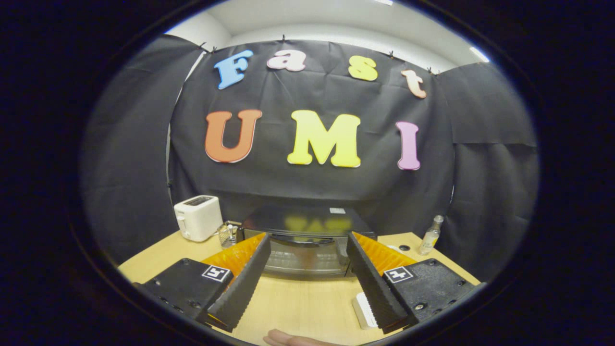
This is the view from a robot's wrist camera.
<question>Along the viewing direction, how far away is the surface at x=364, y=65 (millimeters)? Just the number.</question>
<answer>697</answer>
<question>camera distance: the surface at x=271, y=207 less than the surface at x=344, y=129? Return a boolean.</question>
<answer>True</answer>
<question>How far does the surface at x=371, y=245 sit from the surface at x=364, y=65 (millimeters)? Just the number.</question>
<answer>1108</answer>
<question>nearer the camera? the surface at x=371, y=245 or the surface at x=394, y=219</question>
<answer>surface at x=371, y=245</answer>
